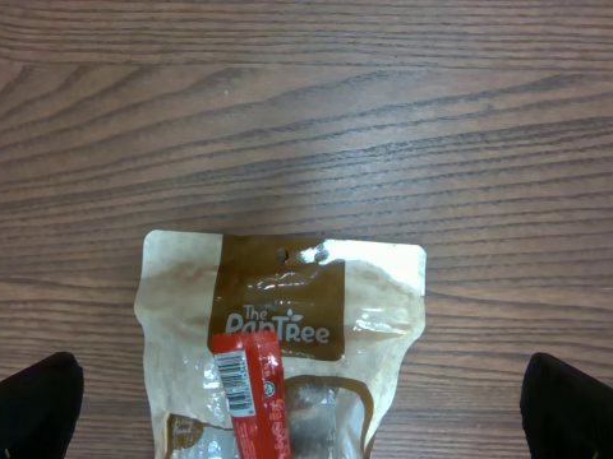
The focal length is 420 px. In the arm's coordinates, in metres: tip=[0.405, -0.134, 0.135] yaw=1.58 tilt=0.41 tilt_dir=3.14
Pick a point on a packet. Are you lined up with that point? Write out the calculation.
Packet: pixel (330, 292)
Where the gripper would land: (293, 281)
Error right in the picture ≈ 0.019 m
Error up in the picture ≈ -0.005 m
Picture right, in the arm's axes = (cos(yaw), sin(yaw)) = (cos(1.58), sin(1.58)) = (-0.009, 1.000)
Picture up, in the arm's axes = (-sin(yaw), cos(yaw)) = (-1.000, -0.009)
Move = error right · picture right + error up · picture up = 0.019 · (-0.009, 1.000) + (-0.005) · (-1.000, -0.009) = (0.005, 0.019) m
Target = tip + move = (0.405, -0.134) + (0.005, 0.019) = (0.410, -0.115) m
Length of the move = √(0.005² + 0.019²) = 0.01965 m
Lined up (within 0.02 m)? 0.01965 < 0.02, so yes
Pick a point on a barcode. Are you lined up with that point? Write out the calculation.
Barcode: pixel (231, 361)
Where the gripper would land: (293, 281)
Error right in the picture ≈ -0.030 m
Error up in the picture ≈ -0.036 m
Picture right, in the arm's axes = (cos(yaw), sin(yaw)) = (cos(1.58), sin(1.58)) = (-0.009, 1.000)
Picture up, in the arm's axes = (-sin(yaw), cos(yaw)) = (-1.000, -0.009)
Move = error right · picture right + error up · picture up = -0.030 · (-0.009, 1.000) + (-0.036) · (-1.000, -0.009) = (0.036, -0.030) m
Target = tip + move = (0.405, -0.134) + (0.036, -0.030) = (0.441, -0.164) m
Length of the move = √(0.036² + (-0.030)²) = 0.047 m
Lined up (within 0.02 m)? 0.047 ≥ 0.02, so no
